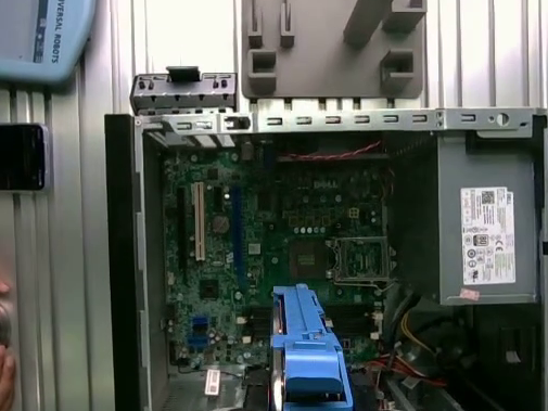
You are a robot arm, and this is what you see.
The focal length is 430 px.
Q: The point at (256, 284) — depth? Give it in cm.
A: 47.6 cm
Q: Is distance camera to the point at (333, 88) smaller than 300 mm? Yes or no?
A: no
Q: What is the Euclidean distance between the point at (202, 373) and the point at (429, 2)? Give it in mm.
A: 500 mm
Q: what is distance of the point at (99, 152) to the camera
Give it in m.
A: 0.496 m
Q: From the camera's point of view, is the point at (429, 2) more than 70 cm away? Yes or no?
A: no
